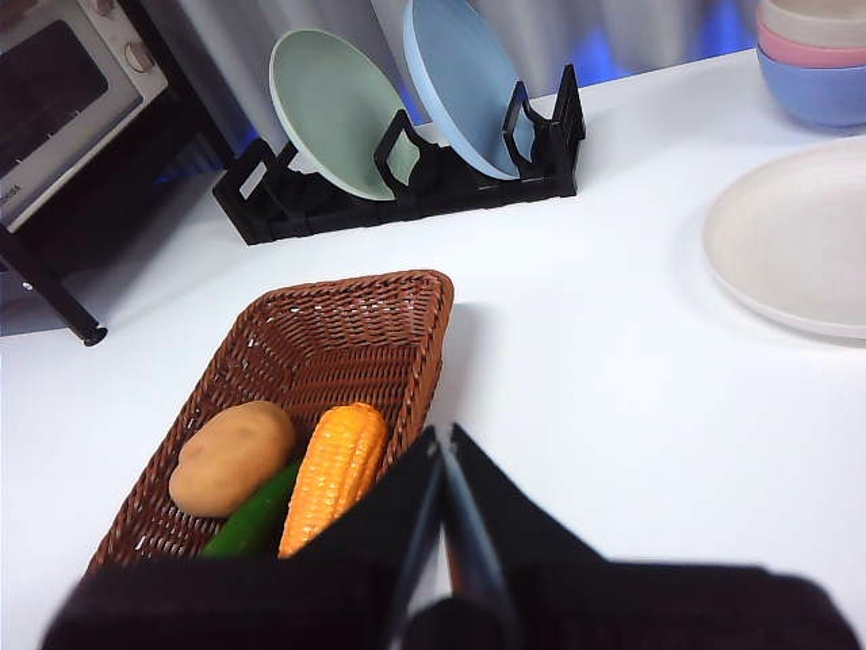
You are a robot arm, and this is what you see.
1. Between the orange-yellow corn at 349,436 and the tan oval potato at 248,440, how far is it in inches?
3.2
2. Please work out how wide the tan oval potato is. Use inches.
2.2
